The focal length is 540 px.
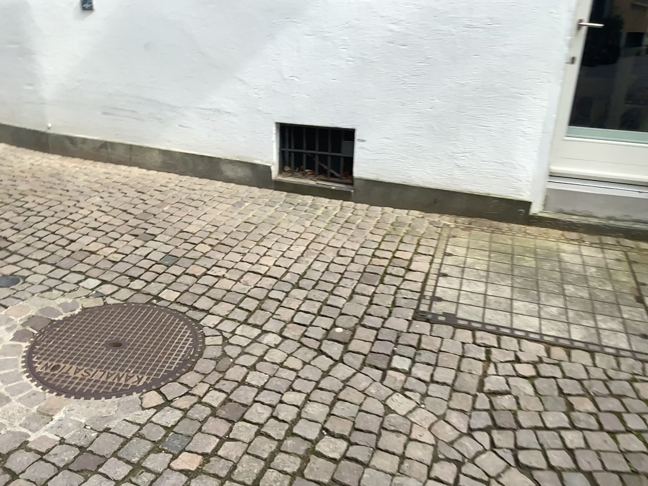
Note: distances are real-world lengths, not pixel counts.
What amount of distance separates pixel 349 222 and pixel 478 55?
1.32 m

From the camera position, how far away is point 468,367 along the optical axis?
233 centimetres

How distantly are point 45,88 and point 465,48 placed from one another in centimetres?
339

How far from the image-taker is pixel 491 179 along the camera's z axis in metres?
3.57

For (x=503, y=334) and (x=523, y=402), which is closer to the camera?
(x=523, y=402)

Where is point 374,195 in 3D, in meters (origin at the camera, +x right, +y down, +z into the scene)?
(0.40, -0.35, 3.87)

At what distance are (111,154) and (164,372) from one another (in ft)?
9.09

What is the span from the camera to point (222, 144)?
413 cm

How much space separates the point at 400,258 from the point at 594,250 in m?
1.20

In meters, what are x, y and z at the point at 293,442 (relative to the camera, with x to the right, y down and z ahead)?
(-0.09, 0.70, 1.89)

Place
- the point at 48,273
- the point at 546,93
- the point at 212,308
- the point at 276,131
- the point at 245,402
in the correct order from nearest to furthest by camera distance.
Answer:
the point at 245,402 → the point at 212,308 → the point at 48,273 → the point at 546,93 → the point at 276,131

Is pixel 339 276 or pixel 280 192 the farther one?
pixel 280 192

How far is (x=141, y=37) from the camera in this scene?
4027 mm

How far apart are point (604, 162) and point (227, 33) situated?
2684 mm

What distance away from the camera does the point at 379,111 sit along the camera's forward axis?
3654 mm

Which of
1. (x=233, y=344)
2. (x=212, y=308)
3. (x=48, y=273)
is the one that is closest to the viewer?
(x=233, y=344)

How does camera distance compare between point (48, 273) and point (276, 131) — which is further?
point (276, 131)

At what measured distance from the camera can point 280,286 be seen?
2922mm

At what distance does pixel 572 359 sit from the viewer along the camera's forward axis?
236 cm

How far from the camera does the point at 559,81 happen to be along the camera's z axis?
130 inches

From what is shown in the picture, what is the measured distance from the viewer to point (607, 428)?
2.01 m

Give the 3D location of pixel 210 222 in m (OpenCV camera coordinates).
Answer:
(-0.72, -0.14, 3.56)

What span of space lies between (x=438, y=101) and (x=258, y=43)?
4.30 feet
